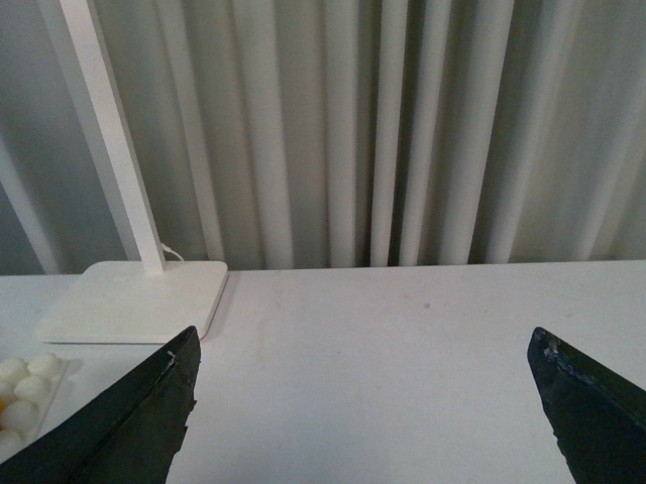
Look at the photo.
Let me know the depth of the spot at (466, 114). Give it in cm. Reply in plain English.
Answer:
51.9 cm from the camera.
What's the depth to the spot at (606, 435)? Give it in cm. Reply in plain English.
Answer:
That's 7.5 cm.
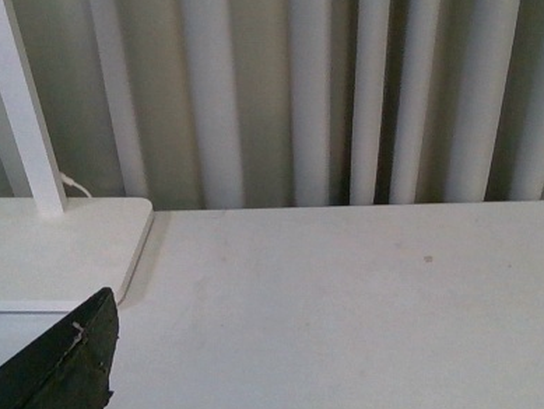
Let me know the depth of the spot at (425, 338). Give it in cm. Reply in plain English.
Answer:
43.9 cm from the camera.
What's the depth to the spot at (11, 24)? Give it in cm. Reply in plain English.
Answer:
That's 47.1 cm.
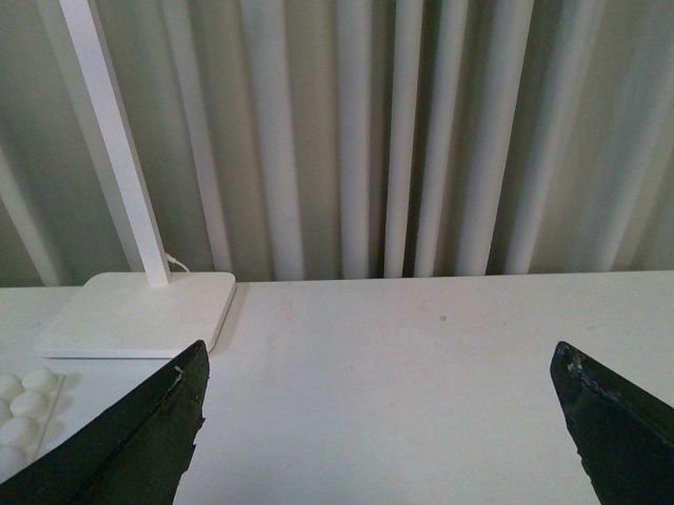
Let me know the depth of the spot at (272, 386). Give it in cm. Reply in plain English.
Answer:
43.1 cm from the camera.
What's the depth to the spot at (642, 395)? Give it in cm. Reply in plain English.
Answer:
That's 7.9 cm.
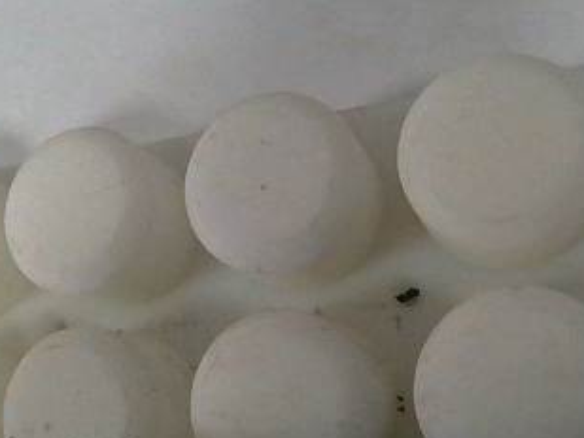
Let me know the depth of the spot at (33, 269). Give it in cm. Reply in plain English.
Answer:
12.4 cm from the camera.
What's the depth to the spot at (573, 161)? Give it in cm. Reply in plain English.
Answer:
That's 9.7 cm.
